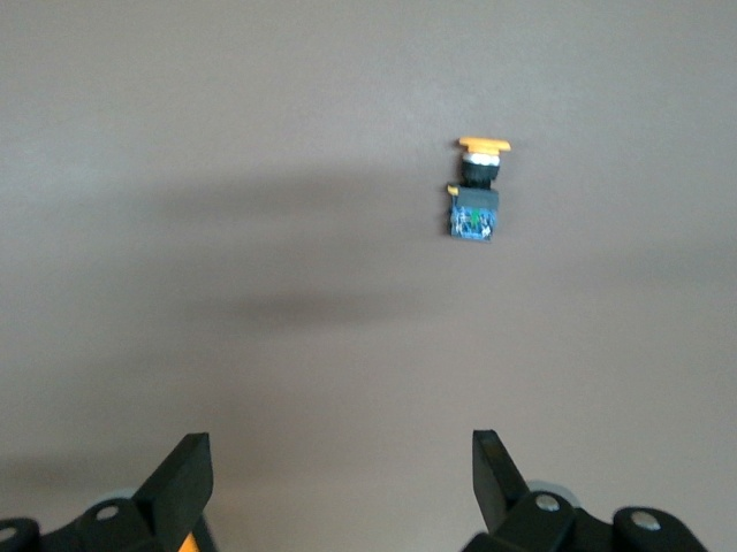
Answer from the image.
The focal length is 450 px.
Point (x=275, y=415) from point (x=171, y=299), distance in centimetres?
roughly 14.5cm
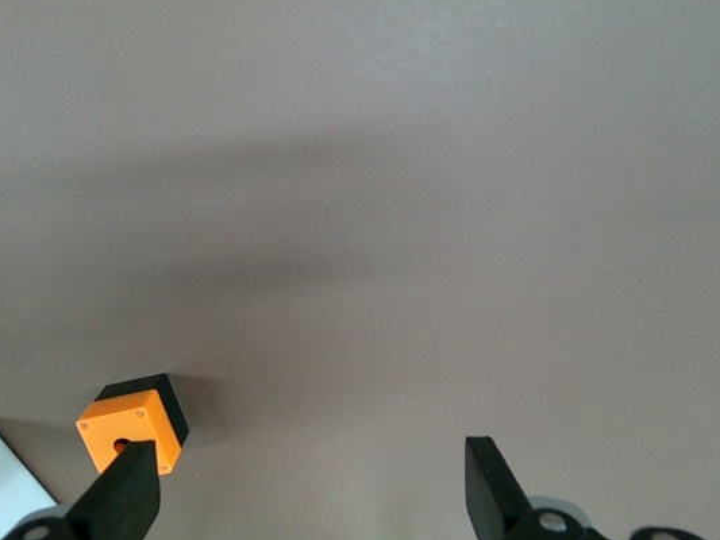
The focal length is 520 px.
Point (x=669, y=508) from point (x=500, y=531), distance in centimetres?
roughly 62.7cm
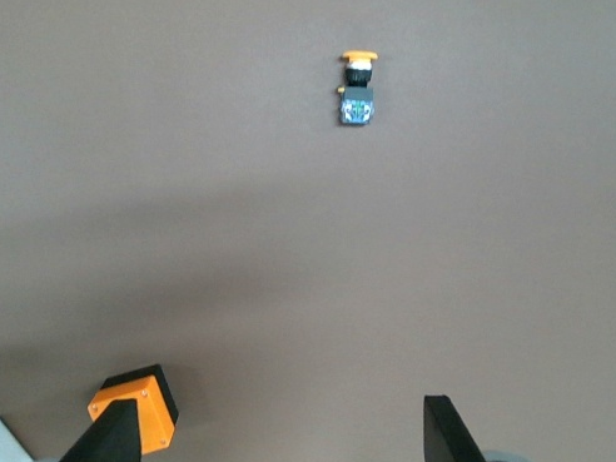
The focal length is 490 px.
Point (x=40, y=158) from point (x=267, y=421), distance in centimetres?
roughly 42.3cm
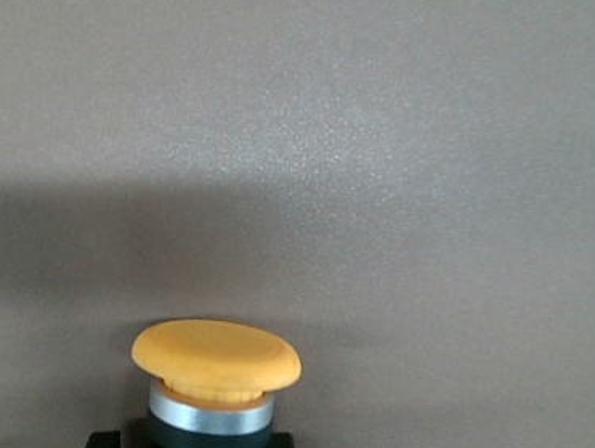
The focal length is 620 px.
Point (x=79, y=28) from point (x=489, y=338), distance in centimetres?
roughly 13.2cm
